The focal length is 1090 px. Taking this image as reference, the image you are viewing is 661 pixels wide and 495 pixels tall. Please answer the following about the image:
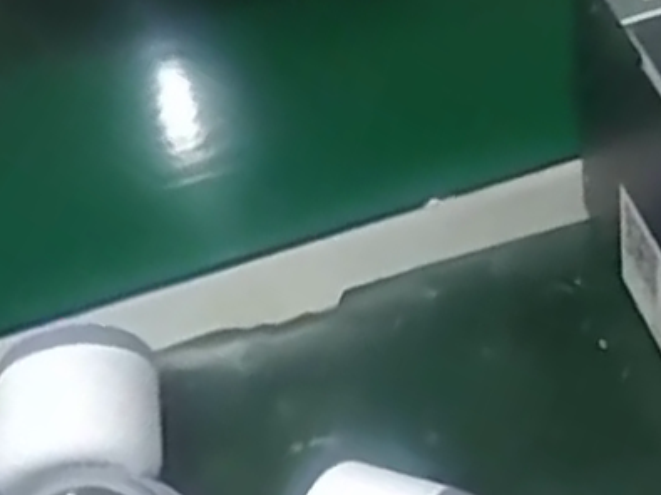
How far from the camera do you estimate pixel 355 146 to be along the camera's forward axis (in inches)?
42.31

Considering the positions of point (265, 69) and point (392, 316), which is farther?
point (265, 69)

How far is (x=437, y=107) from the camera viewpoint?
103.1 cm

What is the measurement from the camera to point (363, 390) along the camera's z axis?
0.453 m

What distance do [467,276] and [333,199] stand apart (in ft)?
2.111

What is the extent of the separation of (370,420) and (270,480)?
0.145 ft

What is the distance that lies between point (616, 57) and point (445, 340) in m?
0.152

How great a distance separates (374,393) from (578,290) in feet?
0.315

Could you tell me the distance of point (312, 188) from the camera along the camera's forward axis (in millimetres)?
1102

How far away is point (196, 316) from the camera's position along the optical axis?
0.512 m

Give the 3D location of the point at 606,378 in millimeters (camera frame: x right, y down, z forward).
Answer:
(112, 54, 438)

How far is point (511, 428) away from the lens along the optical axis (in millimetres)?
435

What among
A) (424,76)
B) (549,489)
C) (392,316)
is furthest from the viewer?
(424,76)

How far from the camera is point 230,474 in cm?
44.3

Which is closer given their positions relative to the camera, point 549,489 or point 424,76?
point 549,489

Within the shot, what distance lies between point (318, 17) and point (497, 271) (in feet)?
1.847

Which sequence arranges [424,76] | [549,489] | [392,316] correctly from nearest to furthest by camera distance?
[549,489], [392,316], [424,76]

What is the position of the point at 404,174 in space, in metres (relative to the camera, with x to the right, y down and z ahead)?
(0.073, -0.072, 1.089)

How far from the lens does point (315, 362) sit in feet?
1.513

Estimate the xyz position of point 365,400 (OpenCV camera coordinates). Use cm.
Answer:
(1.5, 6.1, 45.1)

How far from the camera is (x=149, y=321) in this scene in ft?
1.681

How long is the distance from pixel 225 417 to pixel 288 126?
0.642 metres

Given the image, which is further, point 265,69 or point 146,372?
point 265,69
